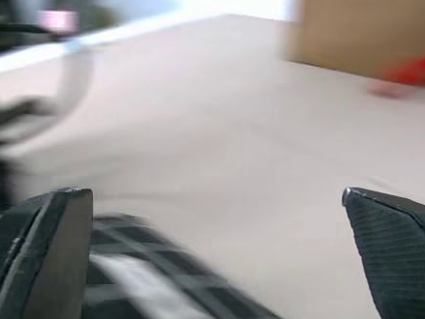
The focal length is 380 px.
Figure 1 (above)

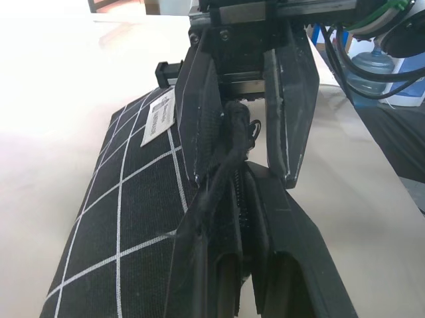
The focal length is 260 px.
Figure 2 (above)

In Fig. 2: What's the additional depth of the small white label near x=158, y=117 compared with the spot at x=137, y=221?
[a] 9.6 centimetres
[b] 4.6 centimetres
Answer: b
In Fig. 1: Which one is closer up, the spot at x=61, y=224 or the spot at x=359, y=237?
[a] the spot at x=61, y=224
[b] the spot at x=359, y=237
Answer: a
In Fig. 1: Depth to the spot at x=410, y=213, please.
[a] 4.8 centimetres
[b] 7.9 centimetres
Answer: b
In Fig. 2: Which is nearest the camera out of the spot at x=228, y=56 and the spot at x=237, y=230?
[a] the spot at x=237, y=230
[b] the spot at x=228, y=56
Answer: a
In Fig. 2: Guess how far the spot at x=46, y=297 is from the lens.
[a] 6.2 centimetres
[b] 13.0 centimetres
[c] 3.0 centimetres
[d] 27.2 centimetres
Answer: b
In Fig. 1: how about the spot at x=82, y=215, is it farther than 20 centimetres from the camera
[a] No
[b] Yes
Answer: a
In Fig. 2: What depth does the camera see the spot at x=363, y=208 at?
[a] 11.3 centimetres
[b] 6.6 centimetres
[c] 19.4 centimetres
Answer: c
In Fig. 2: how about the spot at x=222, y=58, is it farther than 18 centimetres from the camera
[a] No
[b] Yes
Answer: a
